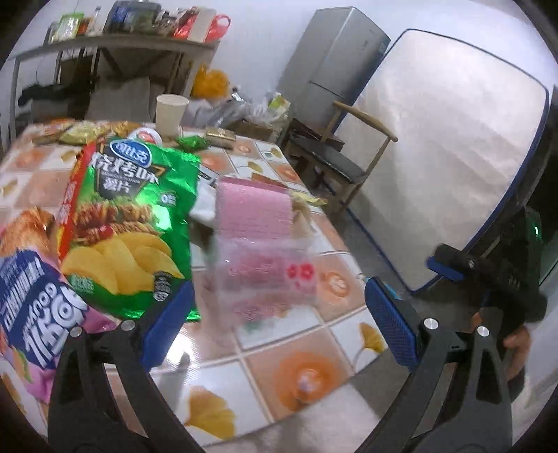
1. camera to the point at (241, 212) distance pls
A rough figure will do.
Approx. 20 centimeters
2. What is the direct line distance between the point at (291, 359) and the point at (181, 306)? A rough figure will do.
Approx. 13 centimeters
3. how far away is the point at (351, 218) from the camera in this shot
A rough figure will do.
Approx. 158 centimeters
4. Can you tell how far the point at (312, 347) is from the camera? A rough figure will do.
Approx. 19 centimeters
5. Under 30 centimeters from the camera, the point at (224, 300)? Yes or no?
Yes
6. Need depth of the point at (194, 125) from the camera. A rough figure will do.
Approx. 139 centimeters
